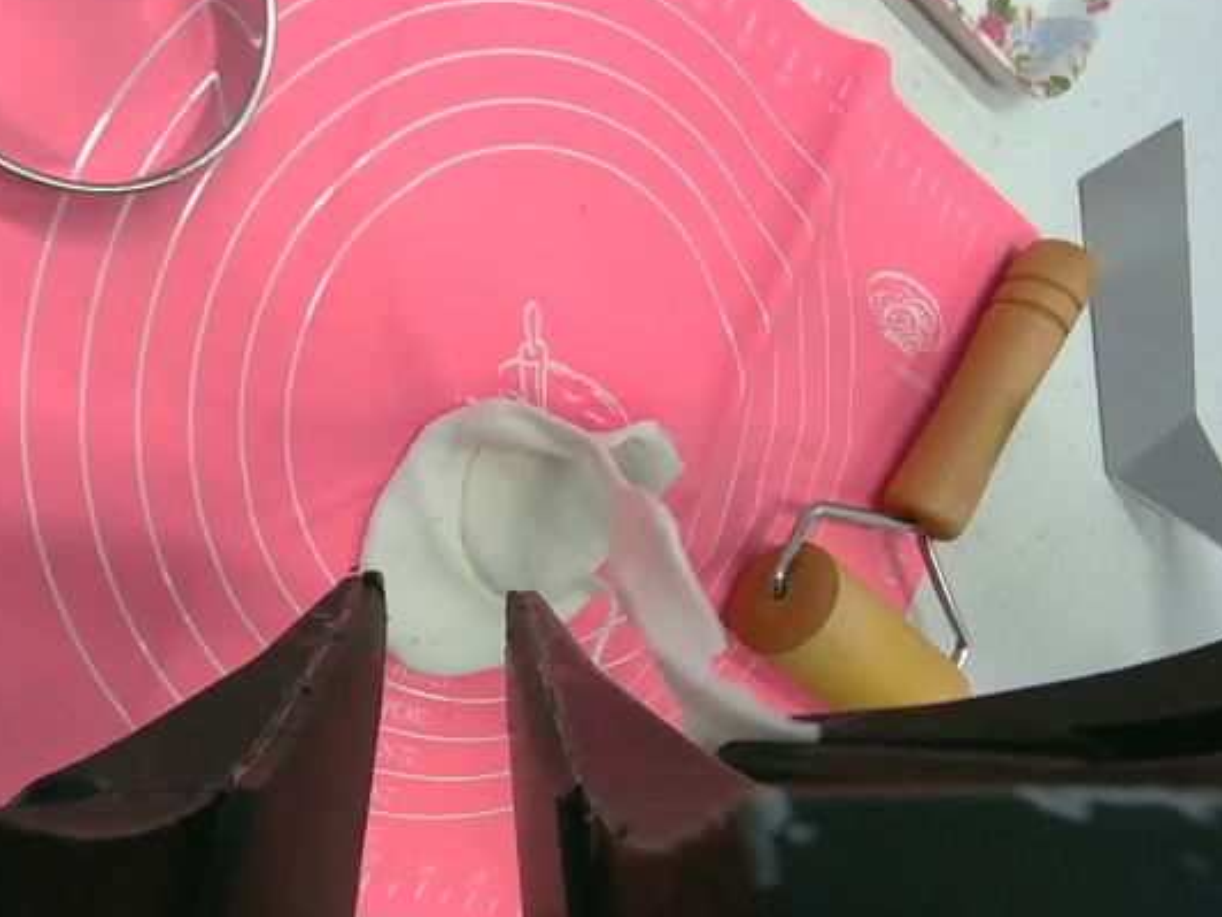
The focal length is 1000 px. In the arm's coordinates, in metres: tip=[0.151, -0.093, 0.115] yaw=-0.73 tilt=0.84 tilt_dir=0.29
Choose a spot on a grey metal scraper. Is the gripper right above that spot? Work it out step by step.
Grey metal scraper: at (1158, 456)
Spot straight below the gripper: (230, 482)
Offset right in the image ≈ 0.426 m
Offset up in the image ≈ -0.024 m, after correcting for the viewing angle (in raw pixels, the point is above the landing spot)
Image right, in the arm's axes = (cos(yaw), sin(yaw)) = (cos(-0.73), sin(-0.73)) = (0.745, -0.667)
Image up, in the arm's axes = (-sin(yaw), cos(yaw)) = (0.667, 0.745)
Move = offset right * image right + offset up * image up = 0.426 * (0.745, -0.667) + (-0.024) * (0.667, 0.745) = (0.301, -0.302) m
Goal = tip + move = (0.151, -0.093) + (0.301, -0.302) = (0.452, -0.395) m
Length of the move = sqrt(0.301^2 + (-0.302)^2) = 0.426 m
Lined up (within 0.02 m)? 0.426 >= 0.02, so no
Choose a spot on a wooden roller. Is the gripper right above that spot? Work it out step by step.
Wooden roller: at (1037, 306)
Spot straight below the gripper: (230, 482)
Offset right in the image ≈ 0.281 m
Offset up in the image ≈ 0.042 m
Image right, in the arm's axes = (cos(yaw), sin(yaw)) = (cos(-0.73), sin(-0.73)) = (0.745, -0.667)
Image up, in the arm's axes = (-sin(yaw), cos(yaw)) = (0.667, 0.745)
Move = offset right * image right + offset up * image up = 0.281 * (0.745, -0.667) + 0.042 * (0.667, 0.745) = (0.237, -0.156) m
Goal = tip + move = (0.151, -0.093) + (0.237, -0.156) = (0.388, -0.249) m
Length of the move = sqrt(0.237^2 + (-0.156)^2) = 0.284 m
Lined up (within 0.02 m)? 0.284 >= 0.02, so no
